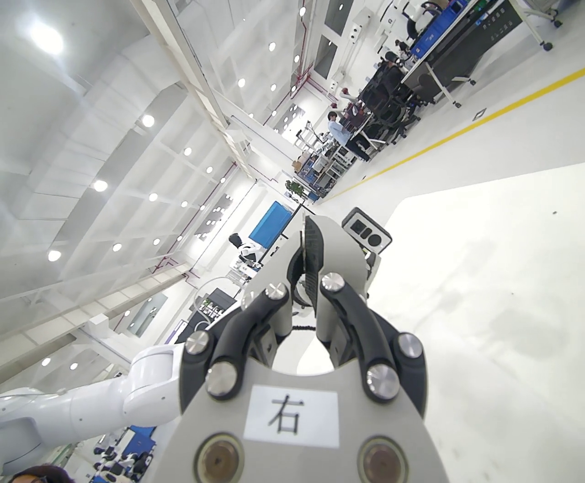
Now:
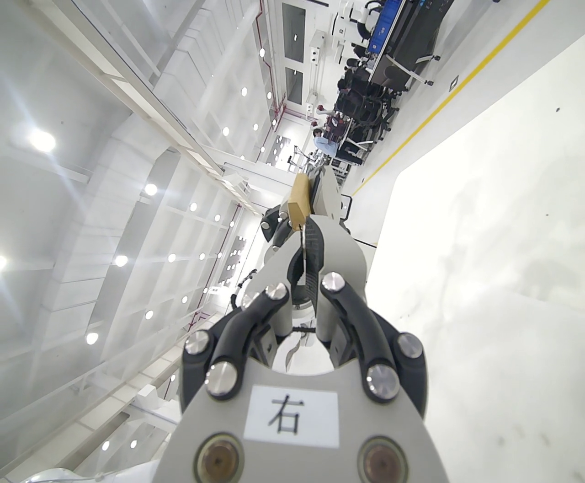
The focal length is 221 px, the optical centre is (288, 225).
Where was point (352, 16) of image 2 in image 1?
[405, 10]
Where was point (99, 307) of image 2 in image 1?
[68, 227]
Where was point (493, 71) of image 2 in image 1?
[518, 118]
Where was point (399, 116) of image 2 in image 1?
[418, 126]
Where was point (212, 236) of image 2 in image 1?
[199, 187]
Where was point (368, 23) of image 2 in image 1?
[418, 23]
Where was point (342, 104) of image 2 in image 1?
[368, 96]
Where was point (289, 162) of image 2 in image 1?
[298, 136]
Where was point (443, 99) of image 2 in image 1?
[465, 125]
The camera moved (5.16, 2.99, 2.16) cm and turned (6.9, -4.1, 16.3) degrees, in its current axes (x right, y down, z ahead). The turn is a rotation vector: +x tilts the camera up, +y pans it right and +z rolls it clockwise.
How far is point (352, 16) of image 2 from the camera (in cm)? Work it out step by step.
Match in image 1: (405, 10)
Lens distortion: too large to triangulate
Depth by eye ≈ 261.7 cm
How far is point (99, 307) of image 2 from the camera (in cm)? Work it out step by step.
Match in image 1: (68, 227)
Lens distortion: too large to triangulate
Depth by eye ≈ 346.2 cm
